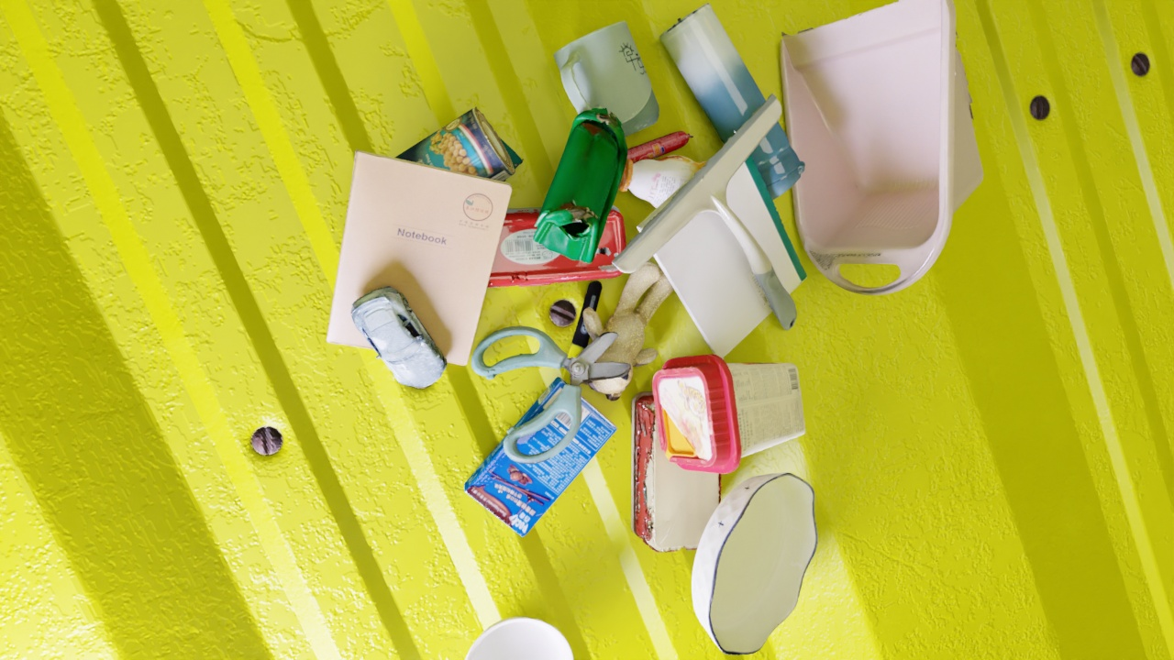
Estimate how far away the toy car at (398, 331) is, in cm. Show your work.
Edges: (368, 292), (430, 386)
Actual span across the view ≈ 11.2 cm
Span in pixels = √((430 − 368)² + (386 − 292)²) = 113 px
Focal length ≈ 840 px
Depth = focal length × actual span ÷ span in pixels = 840 × 11.2 ÷ 113 = 83.3 cm
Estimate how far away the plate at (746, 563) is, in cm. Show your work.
Edges: (790, 472), (727, 654)
Actual span across the view ≈ 21.2 cm
Span in pixels = √((790 − 727)² + (654 − 472)²) = 193 px
Depth = focal length × actual span ÷ span in pixels = 840 × 21.2 ÷ 193 = 92.3 cm
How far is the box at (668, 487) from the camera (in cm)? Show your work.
Edges: (650, 393), (650, 547)
Actual span across the view ≈ 17.0 cm
Span in pixels = 547 − 393 = 154 px
Depth = focal length × actual span ÷ span in pixels = 840 × 17.0 ÷ 154 = 92.7 cm
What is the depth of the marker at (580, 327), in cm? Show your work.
Edges: (597, 280), (579, 351)
Actual span across the view ≈ 8.0 cm
Span in pixels = √((597 − 579)² + (351 − 280)²) = 73 px
Depth = focal length × actual span ÷ span in pixels = 840 × 8.0 ÷ 73 = 92.1 cm
